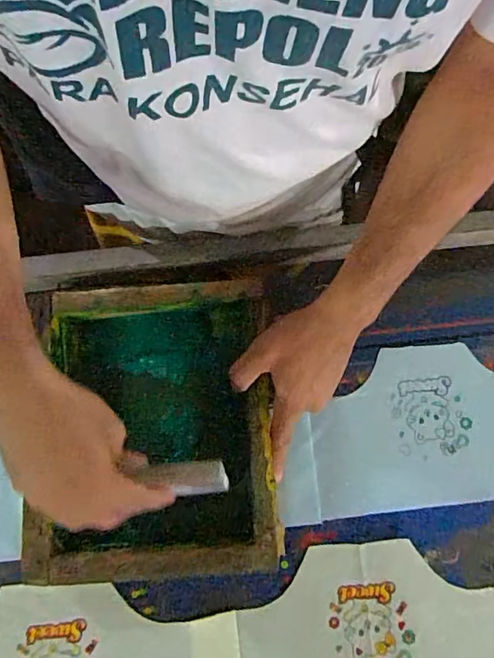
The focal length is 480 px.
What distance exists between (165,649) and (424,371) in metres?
0.365

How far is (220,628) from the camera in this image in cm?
46.4

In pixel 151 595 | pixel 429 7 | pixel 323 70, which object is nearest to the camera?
pixel 429 7

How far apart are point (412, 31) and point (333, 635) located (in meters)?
0.491

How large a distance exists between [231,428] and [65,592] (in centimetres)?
21.2

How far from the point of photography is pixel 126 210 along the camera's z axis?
536 mm

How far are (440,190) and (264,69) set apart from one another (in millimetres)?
199

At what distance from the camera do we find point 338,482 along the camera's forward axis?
48.9cm

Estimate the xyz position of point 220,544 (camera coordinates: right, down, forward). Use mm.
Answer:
(-24, 191, 442)

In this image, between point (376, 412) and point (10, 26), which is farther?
point (376, 412)

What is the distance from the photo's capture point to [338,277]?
17.17 inches

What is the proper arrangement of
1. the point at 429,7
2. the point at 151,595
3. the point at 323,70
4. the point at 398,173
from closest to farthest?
1. the point at 429,7
2. the point at 323,70
3. the point at 398,173
4. the point at 151,595

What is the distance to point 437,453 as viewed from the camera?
1.622 ft

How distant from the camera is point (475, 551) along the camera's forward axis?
48.6 cm

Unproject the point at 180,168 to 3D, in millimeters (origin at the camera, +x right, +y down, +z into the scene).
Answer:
(-49, -118, 348)

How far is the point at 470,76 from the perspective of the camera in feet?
1.216

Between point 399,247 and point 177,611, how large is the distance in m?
0.389

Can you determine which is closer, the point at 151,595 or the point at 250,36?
the point at 250,36

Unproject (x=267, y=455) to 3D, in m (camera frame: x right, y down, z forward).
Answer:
(0.019, 0.115, 0.450)

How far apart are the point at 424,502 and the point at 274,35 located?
438 mm

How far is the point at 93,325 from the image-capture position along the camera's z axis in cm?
49.0

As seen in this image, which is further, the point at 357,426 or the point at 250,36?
the point at 357,426

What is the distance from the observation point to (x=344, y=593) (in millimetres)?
472
